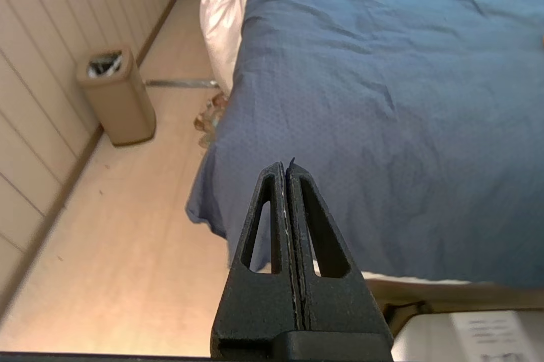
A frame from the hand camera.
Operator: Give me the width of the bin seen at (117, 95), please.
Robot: 20.6 cm
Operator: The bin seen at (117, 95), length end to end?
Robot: 35.9 cm
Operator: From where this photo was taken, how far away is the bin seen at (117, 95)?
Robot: 118.4 cm
